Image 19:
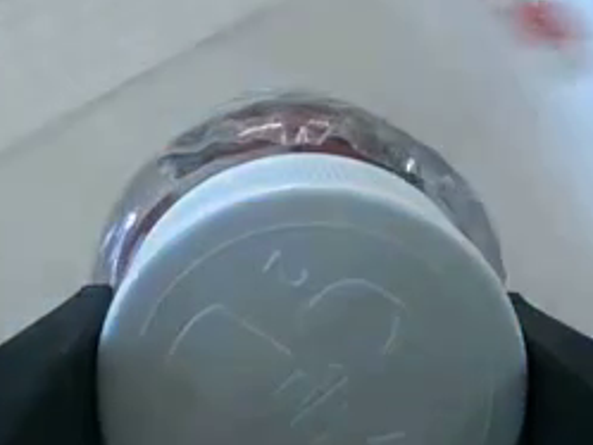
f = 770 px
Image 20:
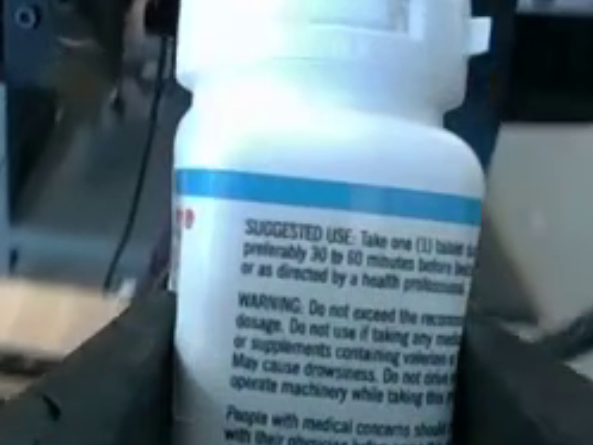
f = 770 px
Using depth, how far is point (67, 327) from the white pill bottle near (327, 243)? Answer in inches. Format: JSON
{"value_in": 28.6}
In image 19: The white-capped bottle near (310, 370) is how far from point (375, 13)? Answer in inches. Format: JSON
{"value_in": 14.7}
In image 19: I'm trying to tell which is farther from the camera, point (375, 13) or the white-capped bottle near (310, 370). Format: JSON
{"value": "point (375, 13)"}
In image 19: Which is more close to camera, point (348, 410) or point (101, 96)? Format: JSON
{"value": "point (348, 410)"}
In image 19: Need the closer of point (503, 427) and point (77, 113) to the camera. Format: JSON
{"value": "point (503, 427)"}
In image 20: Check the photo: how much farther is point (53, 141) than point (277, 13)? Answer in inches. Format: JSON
{"value_in": 80.5}
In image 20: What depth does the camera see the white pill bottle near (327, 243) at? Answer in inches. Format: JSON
{"value_in": 3.4}
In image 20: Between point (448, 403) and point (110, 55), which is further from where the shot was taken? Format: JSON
{"value": "point (110, 55)"}
